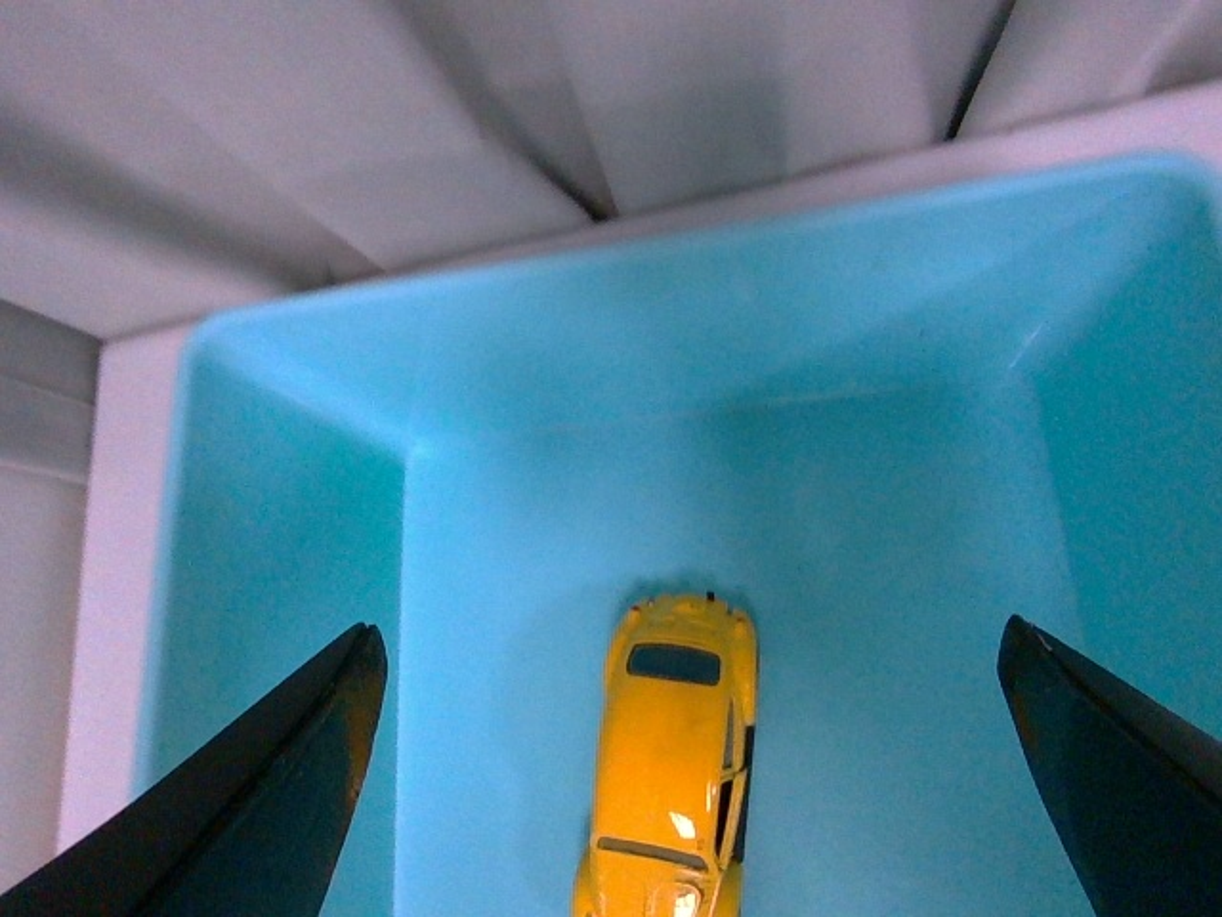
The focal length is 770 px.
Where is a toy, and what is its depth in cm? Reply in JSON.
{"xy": [671, 784], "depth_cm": 20.1}
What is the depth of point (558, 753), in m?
0.253
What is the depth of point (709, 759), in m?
0.203
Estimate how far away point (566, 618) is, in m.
0.264
